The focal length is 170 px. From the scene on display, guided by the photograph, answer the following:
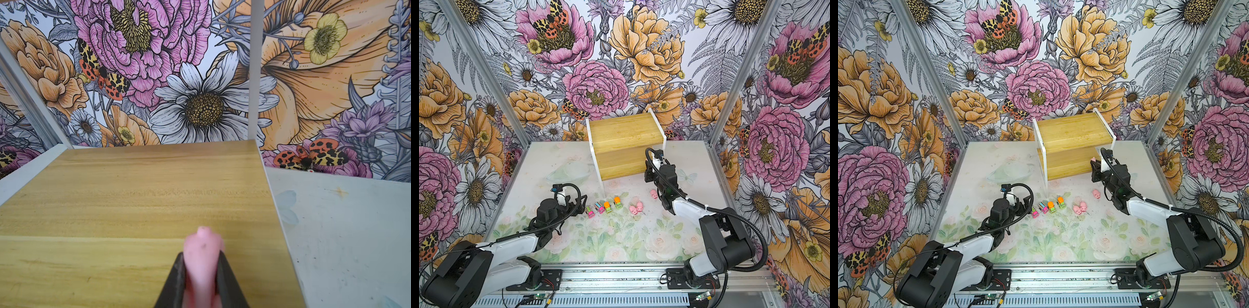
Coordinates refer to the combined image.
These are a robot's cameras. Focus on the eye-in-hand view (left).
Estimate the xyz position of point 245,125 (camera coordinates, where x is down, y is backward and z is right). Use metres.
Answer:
(-0.064, -0.427, 0.097)

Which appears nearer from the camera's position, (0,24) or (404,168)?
(404,168)

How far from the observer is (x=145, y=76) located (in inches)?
17.14

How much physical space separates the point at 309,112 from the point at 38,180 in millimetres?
474

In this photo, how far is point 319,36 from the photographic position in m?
0.306

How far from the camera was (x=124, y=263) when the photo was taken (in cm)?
12.3

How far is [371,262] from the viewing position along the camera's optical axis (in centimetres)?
25.6

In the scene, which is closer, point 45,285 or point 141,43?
point 45,285

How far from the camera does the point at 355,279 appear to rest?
24.1 cm

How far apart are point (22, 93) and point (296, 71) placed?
2.697ft

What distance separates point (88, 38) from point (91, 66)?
6.1 cm

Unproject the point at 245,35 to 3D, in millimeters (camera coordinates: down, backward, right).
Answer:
(-206, -335, 74)

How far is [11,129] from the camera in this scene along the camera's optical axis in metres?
0.566

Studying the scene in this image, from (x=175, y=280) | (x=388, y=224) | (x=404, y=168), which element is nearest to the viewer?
(x=175, y=280)

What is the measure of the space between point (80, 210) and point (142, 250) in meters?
0.086

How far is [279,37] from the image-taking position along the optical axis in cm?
32.3

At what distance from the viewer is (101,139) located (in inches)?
24.25
